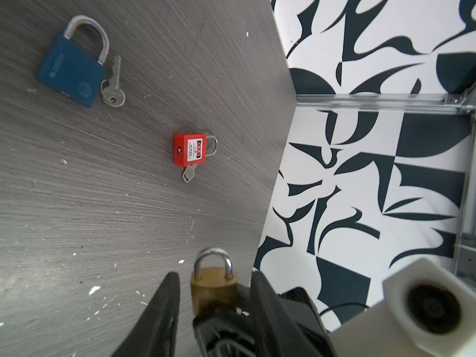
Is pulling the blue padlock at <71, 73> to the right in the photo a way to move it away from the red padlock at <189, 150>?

no

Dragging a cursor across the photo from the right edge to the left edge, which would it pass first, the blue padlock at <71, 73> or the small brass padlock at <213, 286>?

the small brass padlock

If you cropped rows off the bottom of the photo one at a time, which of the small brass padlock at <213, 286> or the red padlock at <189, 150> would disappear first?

the small brass padlock

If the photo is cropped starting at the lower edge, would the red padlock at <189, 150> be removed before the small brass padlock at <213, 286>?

no

